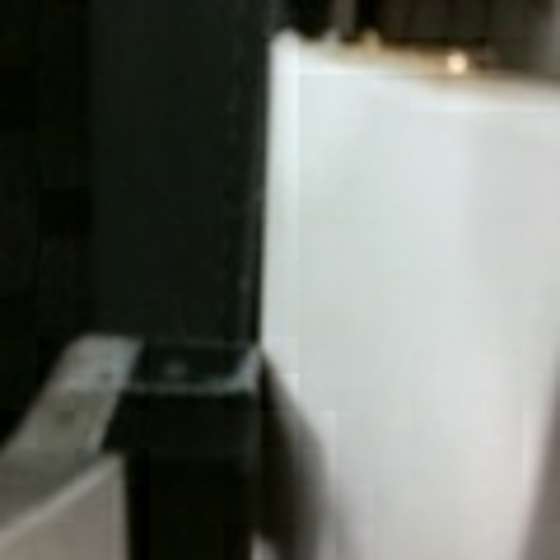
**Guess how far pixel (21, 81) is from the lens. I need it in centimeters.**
33.1

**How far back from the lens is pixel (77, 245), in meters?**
0.380

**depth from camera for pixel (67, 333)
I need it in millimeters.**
404

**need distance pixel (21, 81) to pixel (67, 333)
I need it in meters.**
0.140

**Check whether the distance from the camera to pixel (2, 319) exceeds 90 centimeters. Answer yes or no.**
no

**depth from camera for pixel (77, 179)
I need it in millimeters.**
362

